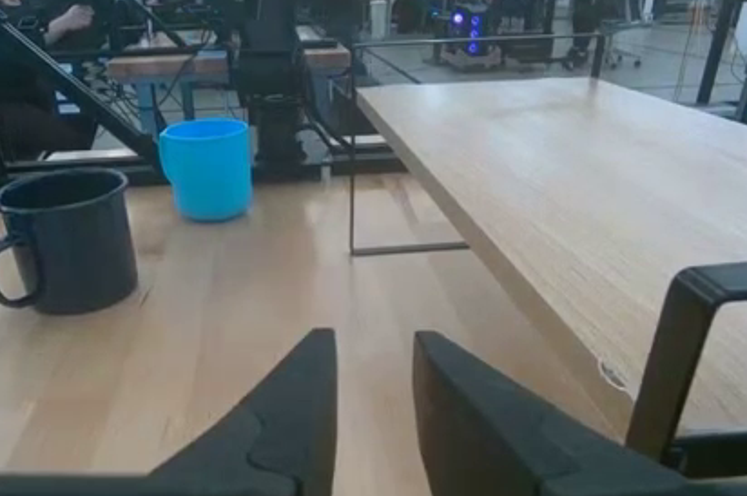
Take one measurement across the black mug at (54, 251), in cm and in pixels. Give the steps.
Physical size ≈ 11.6 cm
Edge pixels: (46, 175), (62, 313)
Size in the image = √((62 − 46)² + (313 − 175)²) = 139 px
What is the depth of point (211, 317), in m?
0.451
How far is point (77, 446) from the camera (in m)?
0.322
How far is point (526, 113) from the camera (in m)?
0.383
